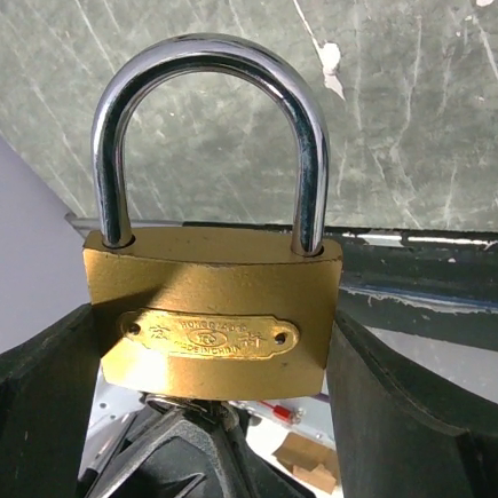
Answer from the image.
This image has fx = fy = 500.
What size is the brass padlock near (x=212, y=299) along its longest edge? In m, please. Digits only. 0.096
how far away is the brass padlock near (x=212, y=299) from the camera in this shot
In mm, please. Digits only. 128
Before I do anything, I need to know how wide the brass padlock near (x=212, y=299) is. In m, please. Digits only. 0.056
